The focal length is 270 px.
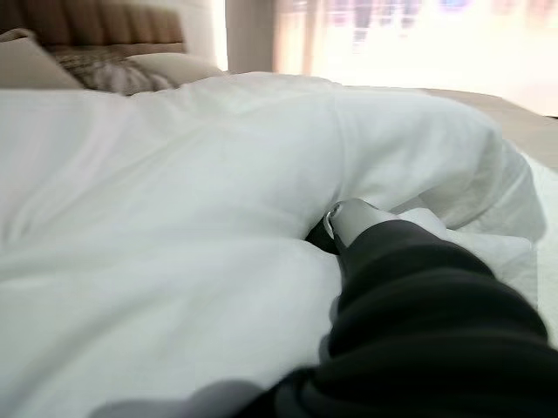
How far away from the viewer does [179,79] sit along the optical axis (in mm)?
1296

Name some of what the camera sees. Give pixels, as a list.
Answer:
- duvet (173,218)

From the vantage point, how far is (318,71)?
2.94 m

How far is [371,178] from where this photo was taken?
0.11 m

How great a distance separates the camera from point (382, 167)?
0.11 metres
